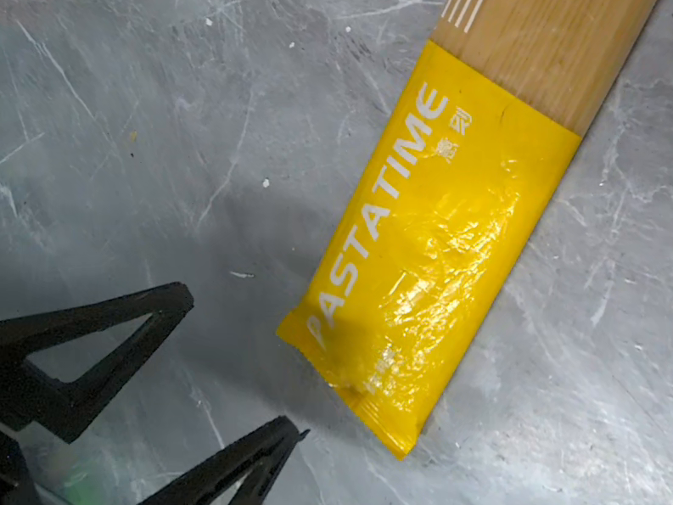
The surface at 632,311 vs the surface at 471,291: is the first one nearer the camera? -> Yes.
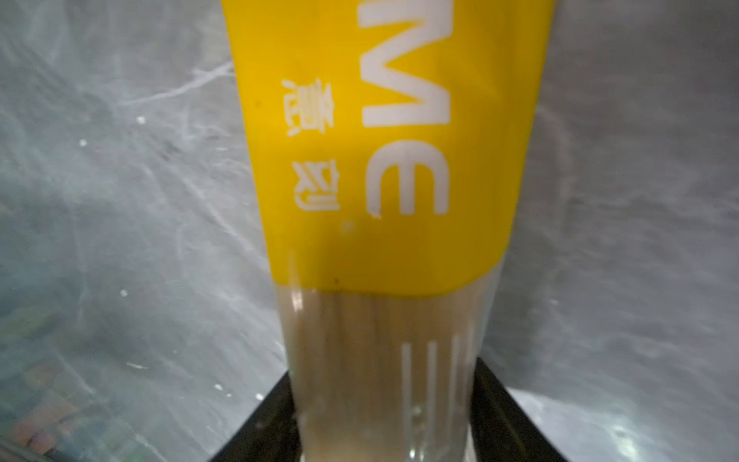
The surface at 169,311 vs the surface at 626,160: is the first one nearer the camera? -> No.
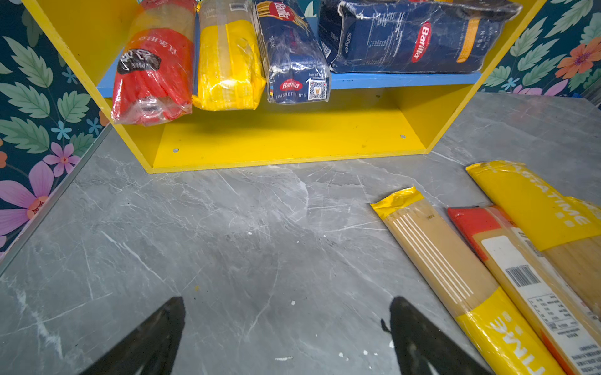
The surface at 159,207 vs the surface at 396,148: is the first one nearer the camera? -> Yes.
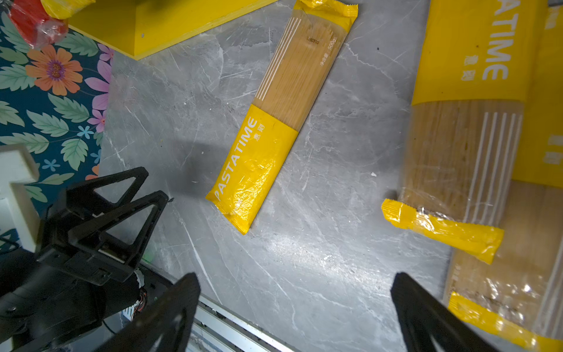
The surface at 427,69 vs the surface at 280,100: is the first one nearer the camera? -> Yes.
